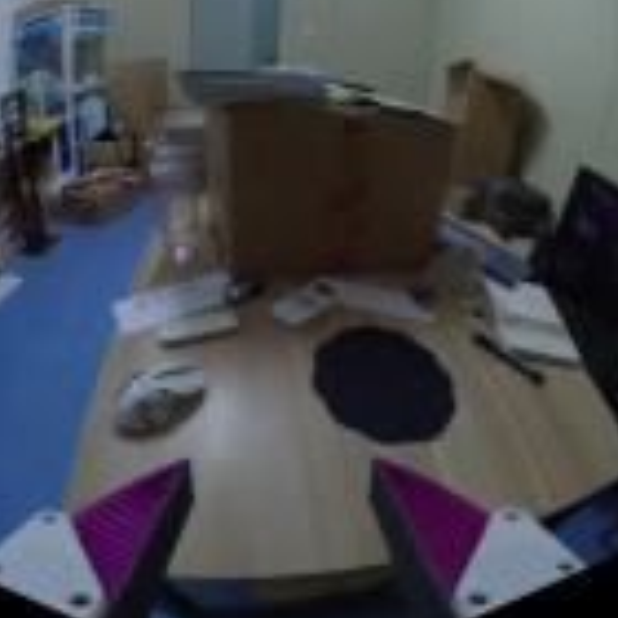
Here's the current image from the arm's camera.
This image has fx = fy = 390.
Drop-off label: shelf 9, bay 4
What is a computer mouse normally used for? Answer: It is used to move the pointer and click on things on a computer screen.
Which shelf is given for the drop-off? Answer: Shelf 9
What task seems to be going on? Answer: Possibly moving the mouse onto the mat
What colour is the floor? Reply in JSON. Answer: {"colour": "blue"}
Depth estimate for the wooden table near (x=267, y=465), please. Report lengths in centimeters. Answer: 39.8
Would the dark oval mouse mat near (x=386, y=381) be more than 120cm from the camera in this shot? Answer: No
